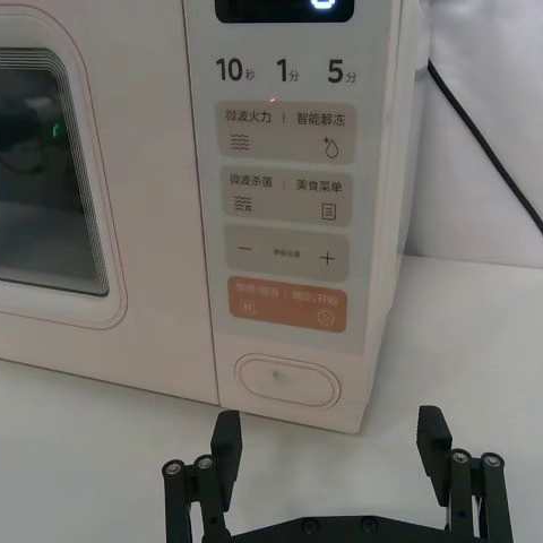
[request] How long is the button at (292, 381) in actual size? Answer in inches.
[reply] close to 2.2 in
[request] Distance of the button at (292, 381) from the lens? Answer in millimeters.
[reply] That's 232 mm.
